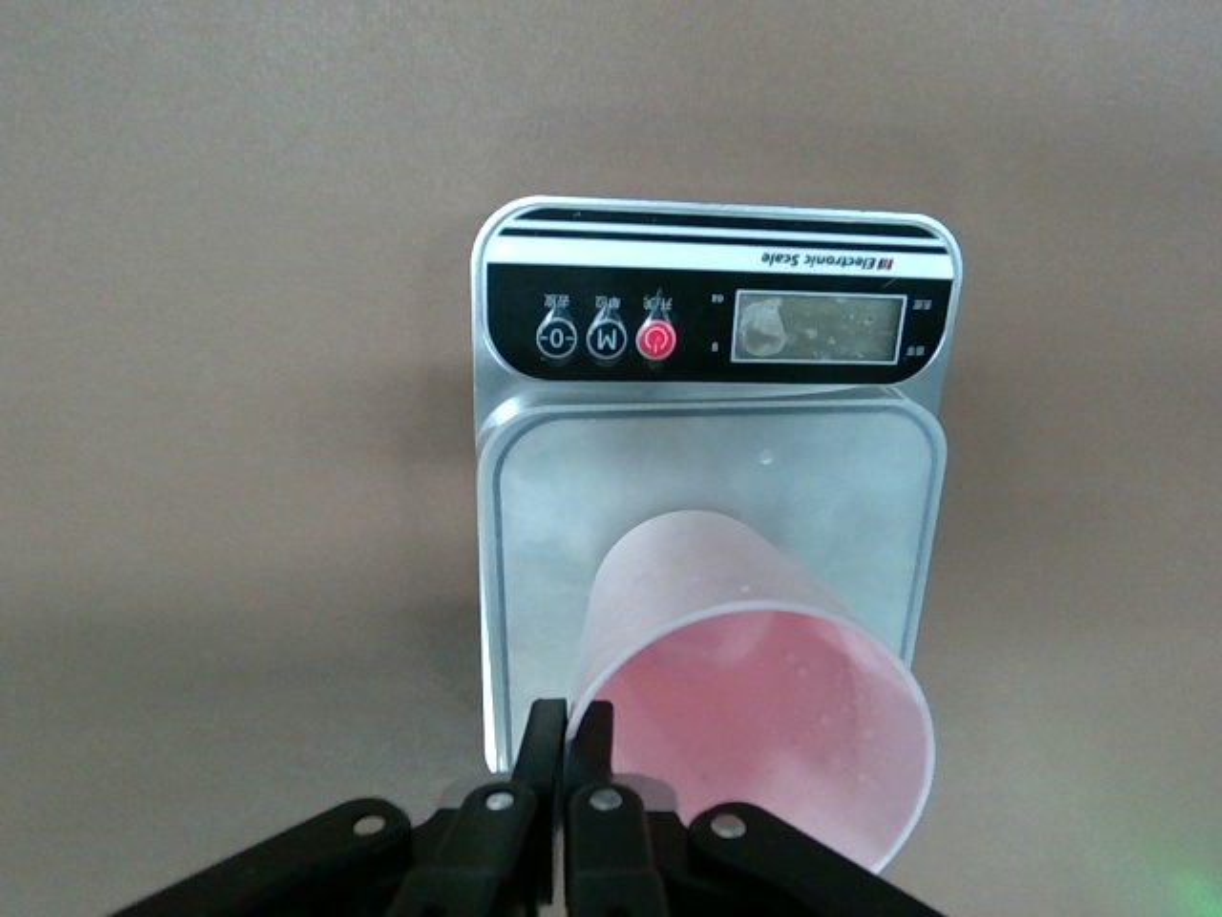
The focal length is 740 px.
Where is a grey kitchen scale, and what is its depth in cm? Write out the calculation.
Position in the image: (736, 362)
Edges: (479, 484), (942, 473)
Size in the image = √((942 − 479)² + (484 − 473)²) = 463 px
Physical size ≈ 14.1 cm
Distance = focal length × physical size ÷ size in the image = 740 × 14.1 ÷ 463 = 22.5 cm
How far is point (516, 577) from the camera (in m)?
0.225
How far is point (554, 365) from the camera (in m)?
0.212
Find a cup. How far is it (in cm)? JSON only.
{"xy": [753, 696], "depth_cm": 21.0}
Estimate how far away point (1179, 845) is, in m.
0.356
